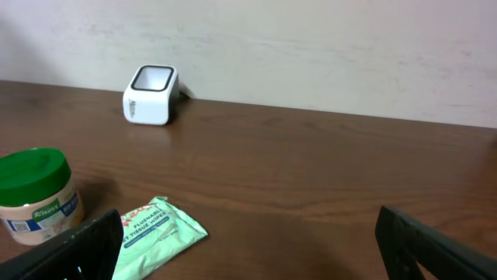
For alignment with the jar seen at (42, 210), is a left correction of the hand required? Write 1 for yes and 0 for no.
1
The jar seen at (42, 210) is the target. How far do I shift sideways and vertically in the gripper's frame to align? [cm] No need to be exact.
Left: 19cm and down: 9cm.
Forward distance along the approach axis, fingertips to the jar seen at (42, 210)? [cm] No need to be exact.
11cm.
